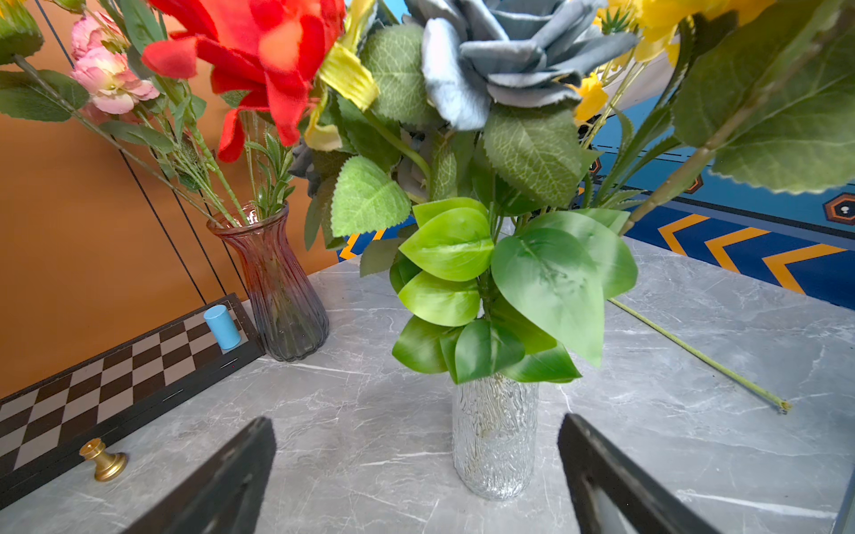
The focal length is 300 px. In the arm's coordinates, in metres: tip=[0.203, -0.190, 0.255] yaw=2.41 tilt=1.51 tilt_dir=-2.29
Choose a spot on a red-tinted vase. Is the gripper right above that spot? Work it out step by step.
Red-tinted vase: at (292, 321)
Spot straight below the gripper: below the image
Error right in the image ~ -0.202 m
Error up in the image ~ 0.282 m
Image right, in the arm's axes = (cos(yaw), sin(yaw)) = (cos(2.41), sin(2.41)) = (-0.744, 0.668)
Image up, in the arm's axes = (-sin(yaw), cos(yaw)) = (-0.668, -0.744)
Move = error right * image right + error up * image up = -0.202 * (-0.744, 0.668) + 0.282 * (-0.668, -0.744) = (-0.038, -0.345) m
New position = tip + move = (0.203, -0.190) + (-0.038, -0.345) = (0.165, -0.535) m
Distance to move = sqrt((-0.038)**2 + (-0.345)**2) = 0.347 m
Lined up (within 0.02 m)? 0.347 >= 0.02, so no
